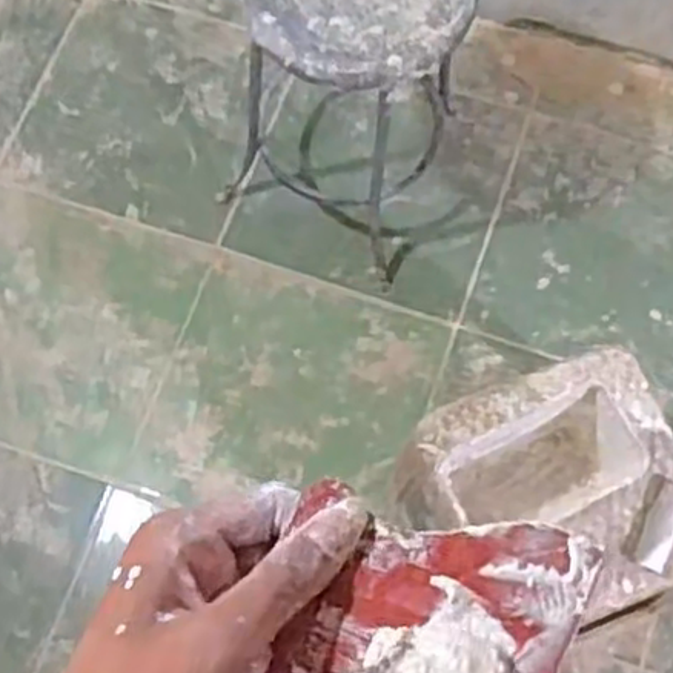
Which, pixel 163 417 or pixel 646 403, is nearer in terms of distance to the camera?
pixel 646 403

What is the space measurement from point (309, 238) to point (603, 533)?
2.305ft

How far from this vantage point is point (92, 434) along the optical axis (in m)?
1.494

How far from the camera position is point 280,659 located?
331 millimetres

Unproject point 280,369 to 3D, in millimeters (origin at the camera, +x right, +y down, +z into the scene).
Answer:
(-84, 51, 1498)

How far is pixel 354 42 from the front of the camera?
3.771 ft

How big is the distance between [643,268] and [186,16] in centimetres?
86.3

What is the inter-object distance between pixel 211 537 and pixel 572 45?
1.522 meters

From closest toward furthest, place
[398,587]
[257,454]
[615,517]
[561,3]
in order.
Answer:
[398,587], [615,517], [257,454], [561,3]

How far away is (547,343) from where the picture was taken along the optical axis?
1534mm

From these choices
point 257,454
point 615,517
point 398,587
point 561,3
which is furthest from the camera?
point 561,3

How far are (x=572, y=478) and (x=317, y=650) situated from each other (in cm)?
81.4

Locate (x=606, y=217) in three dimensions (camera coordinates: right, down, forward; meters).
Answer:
(0.435, -0.191, 1.576)

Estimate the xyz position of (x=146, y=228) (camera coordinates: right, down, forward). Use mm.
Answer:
(-300, -171, 1595)

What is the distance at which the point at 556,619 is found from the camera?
0.316 metres

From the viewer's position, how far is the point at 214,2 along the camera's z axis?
5.578 ft

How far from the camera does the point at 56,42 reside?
5.585 ft

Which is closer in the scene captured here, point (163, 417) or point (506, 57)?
point (163, 417)

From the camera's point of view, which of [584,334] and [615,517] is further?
[584,334]

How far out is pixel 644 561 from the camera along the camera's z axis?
1052 mm

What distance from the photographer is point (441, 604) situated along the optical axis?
0.327 m

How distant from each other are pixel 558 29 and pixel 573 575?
1524mm

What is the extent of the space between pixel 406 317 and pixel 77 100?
658 mm
